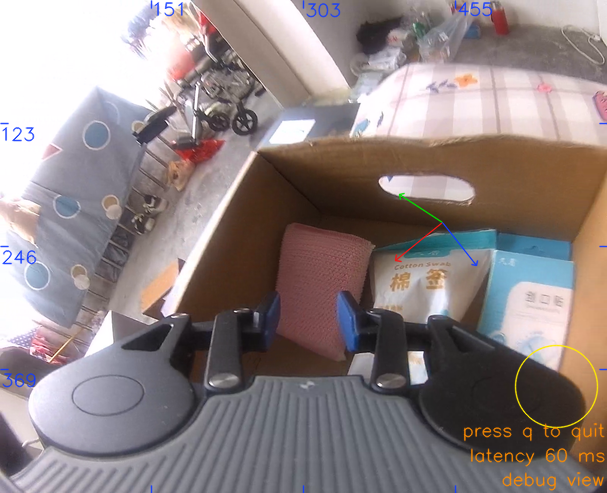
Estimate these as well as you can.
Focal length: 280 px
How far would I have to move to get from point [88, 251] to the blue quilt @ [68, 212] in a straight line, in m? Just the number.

0.40

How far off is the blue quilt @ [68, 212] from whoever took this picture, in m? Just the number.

1.78

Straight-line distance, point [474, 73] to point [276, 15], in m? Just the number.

1.40

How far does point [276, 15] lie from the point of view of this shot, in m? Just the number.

1.22

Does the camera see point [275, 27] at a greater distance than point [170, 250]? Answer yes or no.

no

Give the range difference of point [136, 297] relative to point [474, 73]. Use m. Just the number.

1.56

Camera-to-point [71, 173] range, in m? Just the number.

1.77

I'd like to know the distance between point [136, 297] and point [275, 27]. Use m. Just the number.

2.12

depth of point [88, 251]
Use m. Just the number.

1.95

